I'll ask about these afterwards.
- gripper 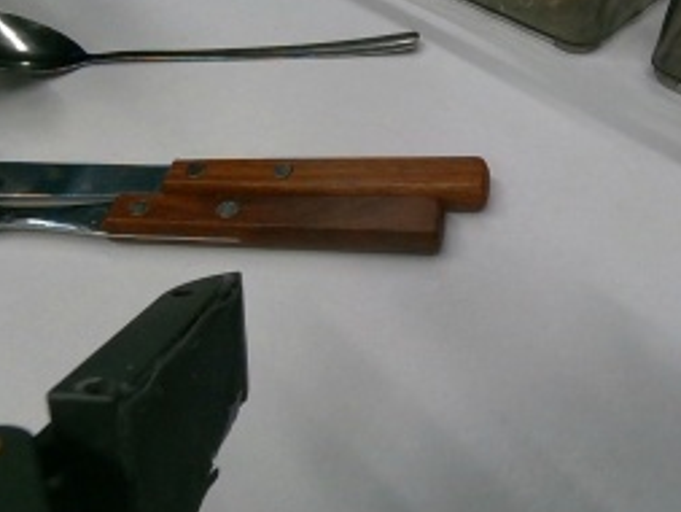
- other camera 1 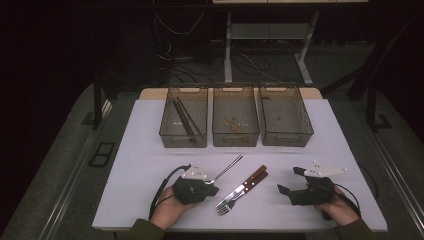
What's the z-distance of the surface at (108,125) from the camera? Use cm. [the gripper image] 22.0
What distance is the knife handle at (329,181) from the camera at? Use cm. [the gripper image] 17.3
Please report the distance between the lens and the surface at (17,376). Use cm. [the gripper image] 15.8
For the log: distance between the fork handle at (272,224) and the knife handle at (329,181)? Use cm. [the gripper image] 2.1
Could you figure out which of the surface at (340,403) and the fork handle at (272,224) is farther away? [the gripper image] fork handle at (272,224)
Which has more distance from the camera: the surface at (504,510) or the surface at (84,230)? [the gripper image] surface at (84,230)
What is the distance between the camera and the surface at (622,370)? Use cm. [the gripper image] 13.3
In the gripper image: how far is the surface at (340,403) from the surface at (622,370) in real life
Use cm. 6.8
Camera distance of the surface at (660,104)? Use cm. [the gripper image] 18.9
